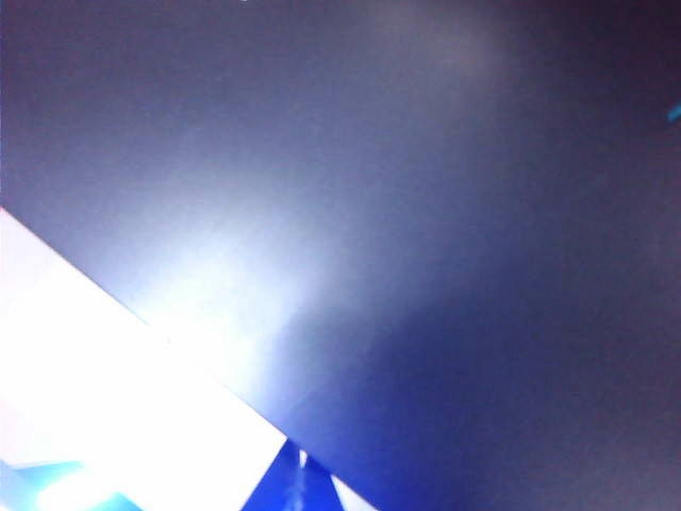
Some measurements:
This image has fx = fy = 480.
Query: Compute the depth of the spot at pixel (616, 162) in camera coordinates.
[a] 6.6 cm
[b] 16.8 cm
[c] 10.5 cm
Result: c
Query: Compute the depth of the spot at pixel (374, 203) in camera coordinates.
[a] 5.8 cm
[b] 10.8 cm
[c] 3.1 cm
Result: b
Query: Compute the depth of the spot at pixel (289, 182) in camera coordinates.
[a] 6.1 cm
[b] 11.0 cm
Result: b
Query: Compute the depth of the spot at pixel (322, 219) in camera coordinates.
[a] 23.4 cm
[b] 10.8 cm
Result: b
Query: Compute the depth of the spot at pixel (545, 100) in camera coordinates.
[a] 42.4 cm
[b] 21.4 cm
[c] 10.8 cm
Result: c
